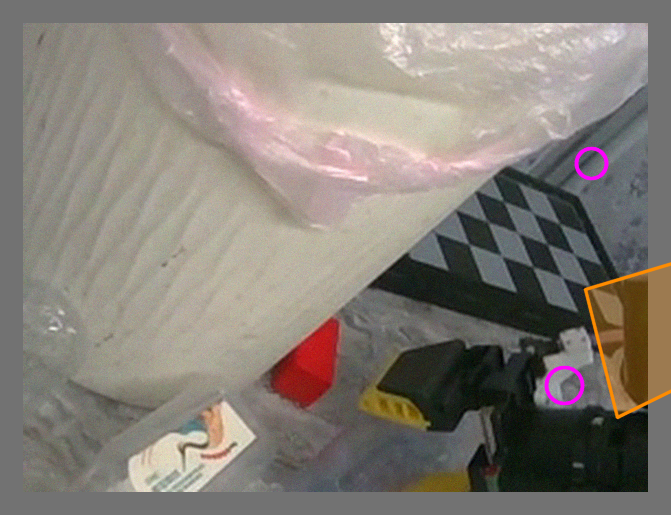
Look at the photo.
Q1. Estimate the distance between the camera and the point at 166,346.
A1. 430 millimetres

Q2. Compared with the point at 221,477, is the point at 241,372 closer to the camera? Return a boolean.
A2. false

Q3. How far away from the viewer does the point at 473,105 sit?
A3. 323 millimetres

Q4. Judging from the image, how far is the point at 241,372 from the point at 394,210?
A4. 149 millimetres

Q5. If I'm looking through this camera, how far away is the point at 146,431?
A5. 393 millimetres

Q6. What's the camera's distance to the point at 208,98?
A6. 326 millimetres

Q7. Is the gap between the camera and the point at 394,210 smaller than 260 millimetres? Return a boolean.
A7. false

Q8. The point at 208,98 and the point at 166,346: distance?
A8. 152 millimetres

